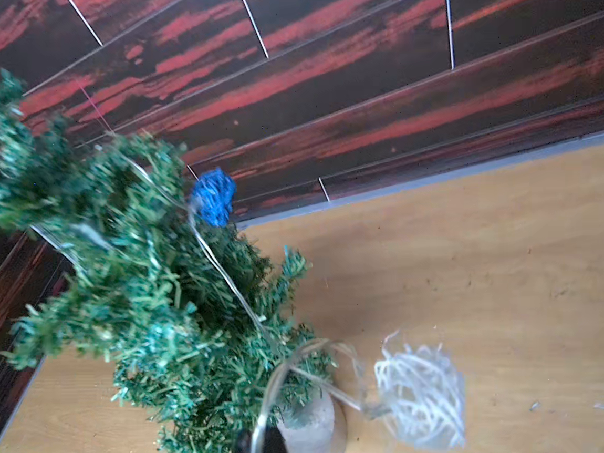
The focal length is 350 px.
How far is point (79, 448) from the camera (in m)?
0.577
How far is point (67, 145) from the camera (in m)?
0.191
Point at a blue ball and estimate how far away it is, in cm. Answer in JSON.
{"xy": [213, 196], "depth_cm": 20.3}
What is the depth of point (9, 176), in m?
0.160
